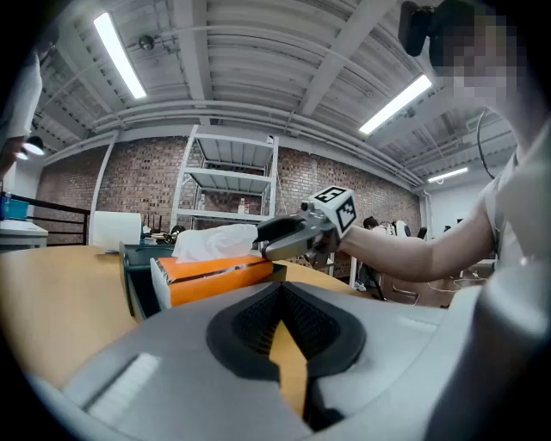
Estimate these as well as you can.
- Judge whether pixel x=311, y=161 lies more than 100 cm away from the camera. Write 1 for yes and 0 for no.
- 1
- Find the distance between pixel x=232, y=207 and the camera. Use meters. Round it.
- approx. 1.76 m
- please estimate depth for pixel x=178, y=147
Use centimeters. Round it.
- approx. 166 cm
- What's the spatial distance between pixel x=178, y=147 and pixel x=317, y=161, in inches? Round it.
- approx. 95 in
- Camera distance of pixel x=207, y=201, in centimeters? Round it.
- approx. 167 cm
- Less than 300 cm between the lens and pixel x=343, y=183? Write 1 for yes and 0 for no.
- 1
